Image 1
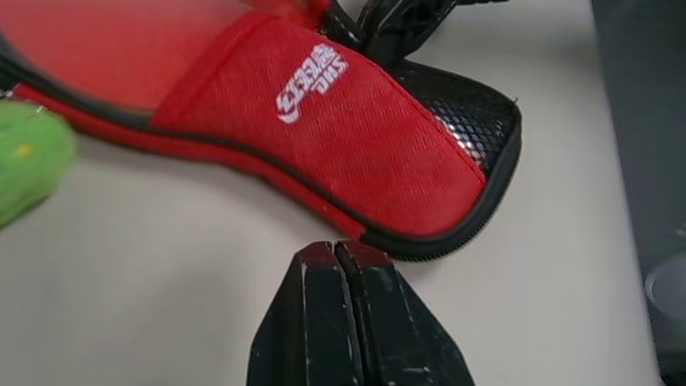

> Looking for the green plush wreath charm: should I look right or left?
left
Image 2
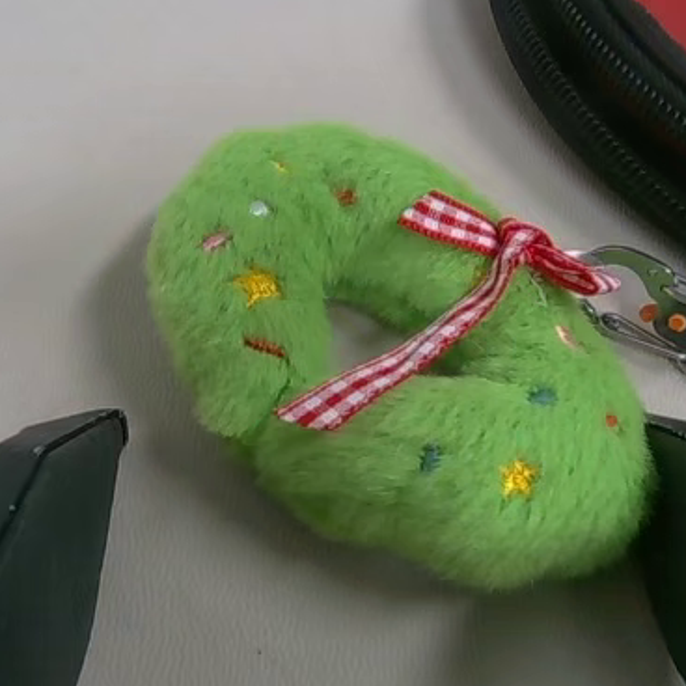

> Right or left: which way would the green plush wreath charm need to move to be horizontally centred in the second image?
left
